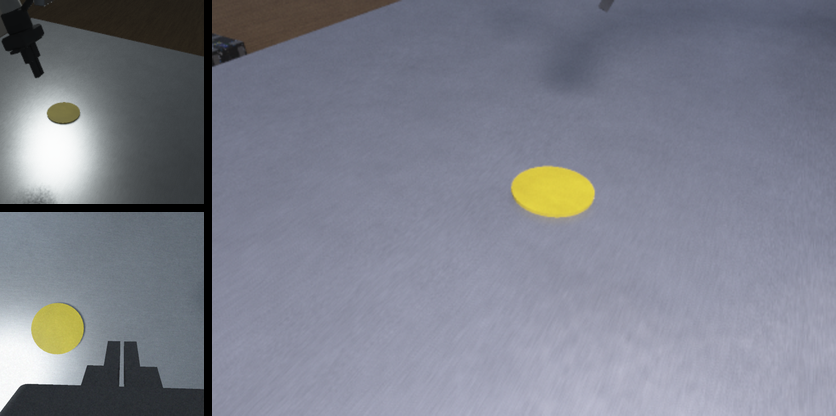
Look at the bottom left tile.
Query: Find the left/right offset of the coaster seen at [57, 328] relative to the tips of the gripper. No need to be exact.
Result: left 12 centimeters
Query: What distance along the pointing axis separates the jaws from the coaster seen at [57, 328]? No need to be exact.
Result: 15 centimeters
